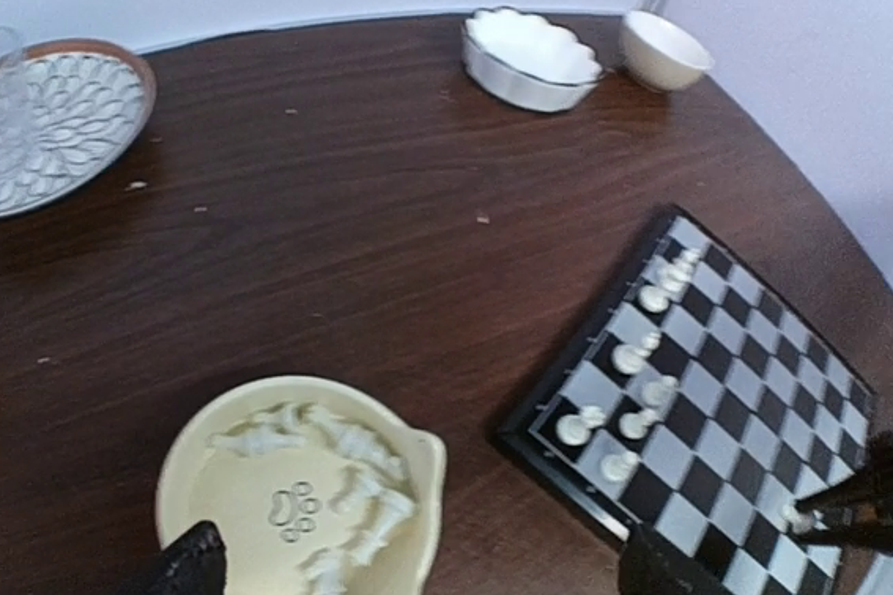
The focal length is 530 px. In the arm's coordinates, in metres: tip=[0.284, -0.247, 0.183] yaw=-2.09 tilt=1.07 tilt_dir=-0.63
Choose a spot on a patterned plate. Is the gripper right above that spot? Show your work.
Patterned plate: pixel (92, 87)
Going straight down, the gripper lands at: (352, 592)
Error right in the picture ≈ -0.253 m
Error up in the picture ≈ 0.332 m
Picture right, in the arm's axes = (cos(yaw), sin(yaw)) = (cos(-2.09), sin(-2.09)) = (-0.496, -0.868)
Picture up, in the arm's axes = (-sin(yaw), cos(yaw)) = (0.868, -0.496)
Move = error right × picture right + error up × picture up = -0.253 × (-0.496, -0.868) + 0.332 × (0.868, -0.496) = (0.414, 0.055) m
Goal = tip + move = (0.284, -0.247) + (0.414, 0.055) = (0.698, -0.192) m
Length of the move = √(0.414² + 0.055²) = 0.418 m
Lined up (within 0.02 m)? 0.418 ≥ 0.02, so no
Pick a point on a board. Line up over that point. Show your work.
Board: pixel (767, 417)
Going straight down, the gripper lands at: (352, 592)
Error right in the picture ≈ 0.287 m
Error up in the picture ≈ 0.101 m
Picture right, in the arm's axes = (cos(yaw), sin(yaw)) = (cos(-2.09), sin(-2.09)) = (-0.496, -0.868)
Picture up, in the arm's axes = (-sin(yaw), cos(yaw)) = (0.868, -0.496)
Move = error right × picture right + error up × picture up = 0.287 × (-0.496, -0.868) + 0.101 × (0.868, -0.496) = (-0.055, -0.299) m
Goal = tip + move = (0.284, -0.247) + (-0.055, -0.299) = (0.229, -0.546) m
Length of the move = √((-0.055)² + (-0.299)²) = 0.304 m
Already lined up (within 0.02 m)? 0.304 ≥ 0.02, so no
